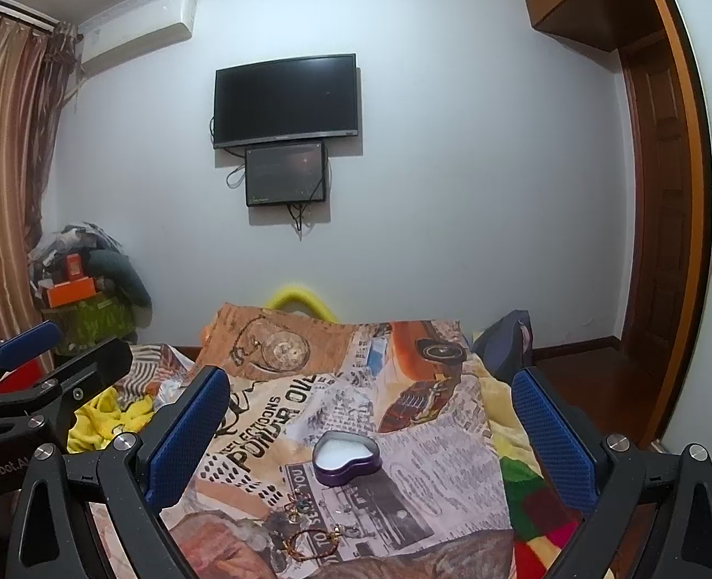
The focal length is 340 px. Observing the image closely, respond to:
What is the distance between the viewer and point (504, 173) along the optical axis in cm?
155.8

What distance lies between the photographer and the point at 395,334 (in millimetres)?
1004

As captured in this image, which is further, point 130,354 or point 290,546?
point 290,546

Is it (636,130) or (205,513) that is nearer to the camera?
(205,513)

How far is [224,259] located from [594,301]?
2219 millimetres

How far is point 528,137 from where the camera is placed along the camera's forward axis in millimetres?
1506

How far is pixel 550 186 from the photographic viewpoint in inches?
61.79

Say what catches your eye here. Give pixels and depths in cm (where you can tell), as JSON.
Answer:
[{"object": "heart-shaped purple tin", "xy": [347, 458], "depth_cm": 45.7}, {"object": "thin wire bracelet", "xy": [313, 542]}]

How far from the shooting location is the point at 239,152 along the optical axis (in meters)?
1.53

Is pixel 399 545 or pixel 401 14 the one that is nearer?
pixel 399 545

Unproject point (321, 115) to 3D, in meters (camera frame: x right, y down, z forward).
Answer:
(-0.169, -0.814, 1.427)

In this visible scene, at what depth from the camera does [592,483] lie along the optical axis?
0.198 ft

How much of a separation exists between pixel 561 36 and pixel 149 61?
2516 mm

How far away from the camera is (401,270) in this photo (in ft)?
5.52

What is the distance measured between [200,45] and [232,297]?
1464mm

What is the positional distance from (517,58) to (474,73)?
1.038 ft

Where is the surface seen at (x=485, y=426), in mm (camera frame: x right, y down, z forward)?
(235, 254, 550)

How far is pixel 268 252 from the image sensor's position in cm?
165.7
